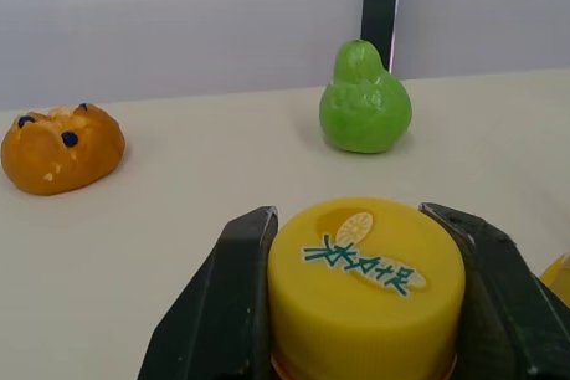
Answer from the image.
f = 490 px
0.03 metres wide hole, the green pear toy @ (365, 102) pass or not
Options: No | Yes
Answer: No
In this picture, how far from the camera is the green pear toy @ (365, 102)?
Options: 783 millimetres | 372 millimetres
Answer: 372 millimetres
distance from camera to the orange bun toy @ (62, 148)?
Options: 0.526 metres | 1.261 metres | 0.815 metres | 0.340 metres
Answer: 0.340 metres
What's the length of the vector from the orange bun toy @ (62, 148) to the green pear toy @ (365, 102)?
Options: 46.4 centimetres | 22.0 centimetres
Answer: 22.0 centimetres
